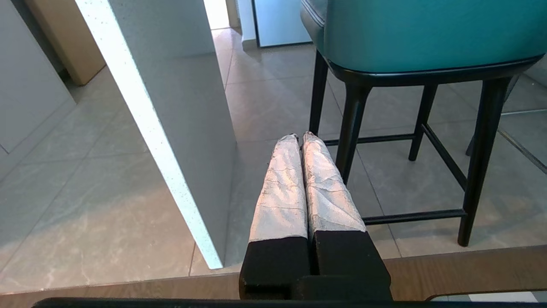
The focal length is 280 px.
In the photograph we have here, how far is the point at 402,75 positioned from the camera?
456 millimetres

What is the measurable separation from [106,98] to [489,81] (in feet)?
6.447

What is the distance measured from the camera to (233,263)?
832mm

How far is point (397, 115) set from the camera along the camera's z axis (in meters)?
1.336

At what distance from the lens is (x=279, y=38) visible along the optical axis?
205.0 centimetres

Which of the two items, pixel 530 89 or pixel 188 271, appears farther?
pixel 530 89

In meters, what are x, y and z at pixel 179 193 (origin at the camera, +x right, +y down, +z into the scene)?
(-0.202, 0.079, 0.596)

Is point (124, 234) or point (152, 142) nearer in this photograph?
point (152, 142)

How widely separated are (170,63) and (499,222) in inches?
40.42

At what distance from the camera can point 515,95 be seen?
1.377 metres

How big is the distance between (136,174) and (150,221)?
29.3cm

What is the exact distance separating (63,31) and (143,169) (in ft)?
4.436

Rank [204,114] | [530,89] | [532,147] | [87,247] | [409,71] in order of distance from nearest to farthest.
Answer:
[409,71] < [204,114] < [87,247] < [532,147] < [530,89]

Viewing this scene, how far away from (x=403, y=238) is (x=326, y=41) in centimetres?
65.0

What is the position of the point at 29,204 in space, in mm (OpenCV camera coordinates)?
(-977, 191, 1111)

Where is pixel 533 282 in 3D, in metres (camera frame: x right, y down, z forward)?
(0.670, 0.325, 0.717)

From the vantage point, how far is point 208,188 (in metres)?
0.747

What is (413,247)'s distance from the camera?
0.820 metres

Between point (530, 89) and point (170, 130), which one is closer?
point (170, 130)

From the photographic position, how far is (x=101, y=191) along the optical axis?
1.126 metres

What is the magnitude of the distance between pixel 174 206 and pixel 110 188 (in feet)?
1.074

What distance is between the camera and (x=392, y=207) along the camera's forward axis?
933mm

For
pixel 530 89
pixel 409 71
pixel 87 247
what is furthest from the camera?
pixel 530 89
